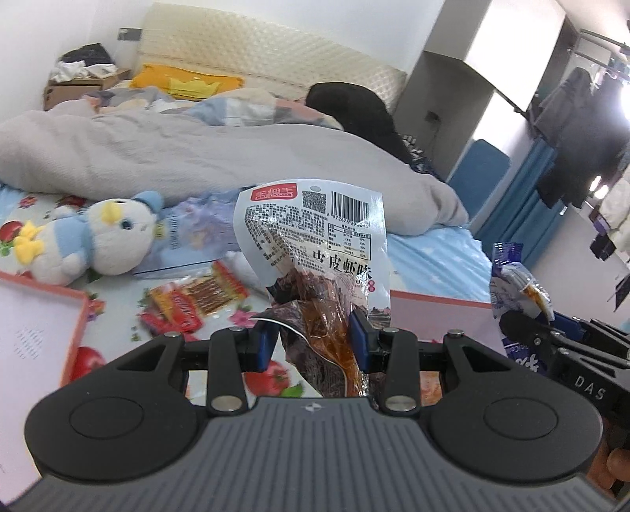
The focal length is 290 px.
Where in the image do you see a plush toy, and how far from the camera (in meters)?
[99, 243], 0.349 meters

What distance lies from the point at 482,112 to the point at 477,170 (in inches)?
17.03

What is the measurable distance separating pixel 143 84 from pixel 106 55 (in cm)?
61.1

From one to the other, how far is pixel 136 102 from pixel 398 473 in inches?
47.06

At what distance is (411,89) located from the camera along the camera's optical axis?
1.875m

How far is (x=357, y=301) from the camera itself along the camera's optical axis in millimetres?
162

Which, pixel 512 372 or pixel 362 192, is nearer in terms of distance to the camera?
pixel 512 372

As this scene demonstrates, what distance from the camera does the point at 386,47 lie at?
169.8 centimetres

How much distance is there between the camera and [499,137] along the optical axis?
177.2 cm

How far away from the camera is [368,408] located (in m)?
0.058

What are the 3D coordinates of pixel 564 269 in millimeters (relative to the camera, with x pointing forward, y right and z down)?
(1708, 1984, 176)

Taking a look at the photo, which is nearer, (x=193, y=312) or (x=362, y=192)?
(x=362, y=192)

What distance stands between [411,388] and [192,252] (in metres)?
0.478

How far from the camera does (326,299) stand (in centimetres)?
15.2

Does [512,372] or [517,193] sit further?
[517,193]

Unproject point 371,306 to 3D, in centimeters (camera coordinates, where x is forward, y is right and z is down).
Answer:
(17.7, 3.5, 3.6)

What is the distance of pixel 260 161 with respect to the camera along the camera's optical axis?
2.375ft

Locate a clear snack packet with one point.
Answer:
[315, 251]

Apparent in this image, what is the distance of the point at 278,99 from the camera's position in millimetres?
977

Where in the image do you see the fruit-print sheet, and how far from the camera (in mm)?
(118, 299), 380 mm

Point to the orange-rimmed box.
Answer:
(437,303)
